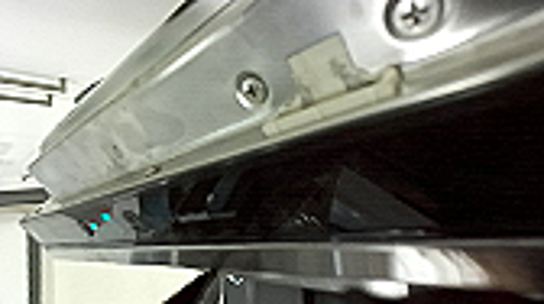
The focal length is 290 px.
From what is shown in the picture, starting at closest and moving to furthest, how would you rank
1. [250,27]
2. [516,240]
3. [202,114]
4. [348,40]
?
[516,240] → [348,40] → [250,27] → [202,114]

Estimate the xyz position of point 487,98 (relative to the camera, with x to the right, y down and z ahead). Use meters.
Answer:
(0.074, -0.018, 0.100)

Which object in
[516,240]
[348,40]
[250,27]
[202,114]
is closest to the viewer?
[516,240]

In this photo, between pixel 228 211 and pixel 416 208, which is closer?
pixel 416 208

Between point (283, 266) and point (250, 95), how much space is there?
9.0cm

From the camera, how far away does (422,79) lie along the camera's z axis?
106 mm

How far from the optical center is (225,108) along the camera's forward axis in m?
0.159

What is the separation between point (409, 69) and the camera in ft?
0.357

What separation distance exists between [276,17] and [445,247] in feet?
0.371

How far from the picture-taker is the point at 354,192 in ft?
0.440

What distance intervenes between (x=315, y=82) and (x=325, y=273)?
8.8 cm

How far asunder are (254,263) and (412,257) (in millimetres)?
84

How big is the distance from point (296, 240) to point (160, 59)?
4.76 inches

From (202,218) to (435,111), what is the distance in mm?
139

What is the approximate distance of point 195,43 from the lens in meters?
0.153

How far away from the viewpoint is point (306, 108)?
0.137 m

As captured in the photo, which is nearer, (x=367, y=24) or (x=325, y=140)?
(x=367, y=24)

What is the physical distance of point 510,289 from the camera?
96mm

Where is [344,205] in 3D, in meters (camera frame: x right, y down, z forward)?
(0.034, 0.025, 0.134)

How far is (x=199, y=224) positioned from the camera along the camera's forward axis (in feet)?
0.604

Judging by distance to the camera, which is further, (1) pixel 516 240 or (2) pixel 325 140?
(2) pixel 325 140

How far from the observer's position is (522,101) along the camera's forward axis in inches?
3.92

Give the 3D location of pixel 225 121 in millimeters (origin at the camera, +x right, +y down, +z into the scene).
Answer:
(-25, -17, 161)
